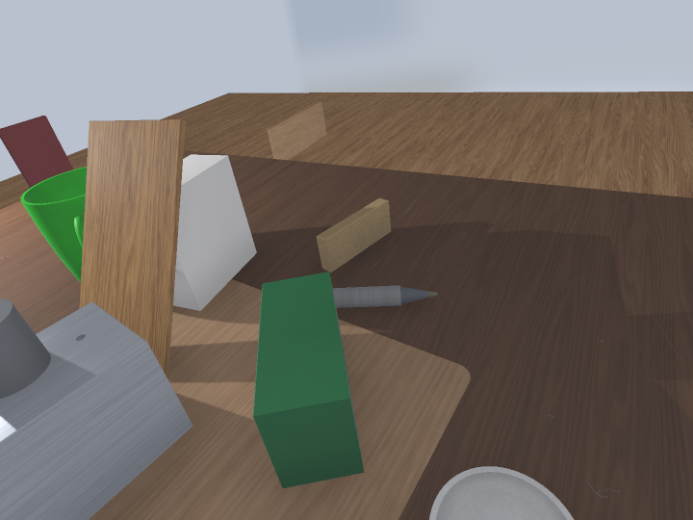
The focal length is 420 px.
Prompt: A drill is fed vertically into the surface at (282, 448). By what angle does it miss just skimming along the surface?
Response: 0 deg

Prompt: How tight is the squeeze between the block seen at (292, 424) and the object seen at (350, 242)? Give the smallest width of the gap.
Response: 83 mm

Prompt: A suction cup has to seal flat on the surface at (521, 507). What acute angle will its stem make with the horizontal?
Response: 90 deg

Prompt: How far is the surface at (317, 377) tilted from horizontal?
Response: 0 deg

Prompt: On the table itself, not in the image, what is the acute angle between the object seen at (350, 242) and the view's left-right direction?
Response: 46 deg

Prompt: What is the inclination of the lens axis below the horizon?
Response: 34 deg

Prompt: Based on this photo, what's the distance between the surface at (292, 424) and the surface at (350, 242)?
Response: 206 mm

